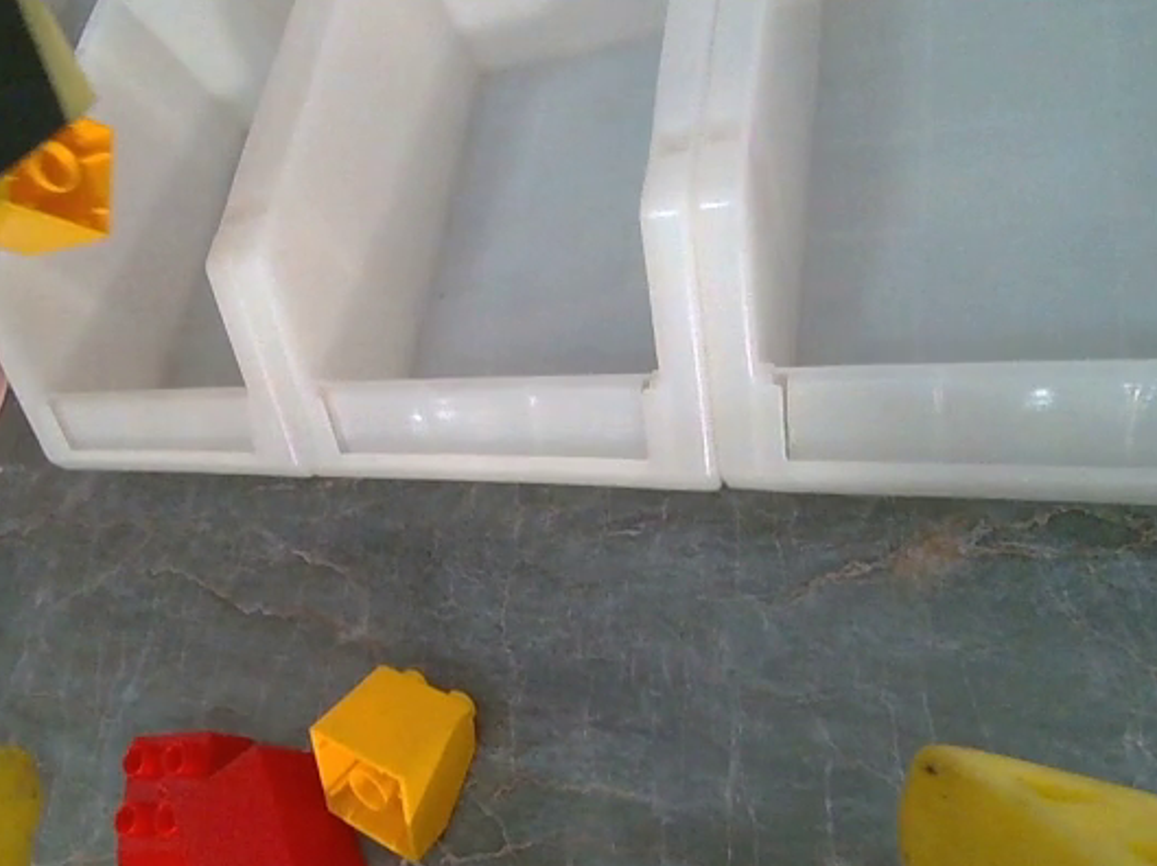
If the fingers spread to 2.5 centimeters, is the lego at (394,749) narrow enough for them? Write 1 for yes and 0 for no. 0
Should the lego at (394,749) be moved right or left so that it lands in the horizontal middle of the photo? right
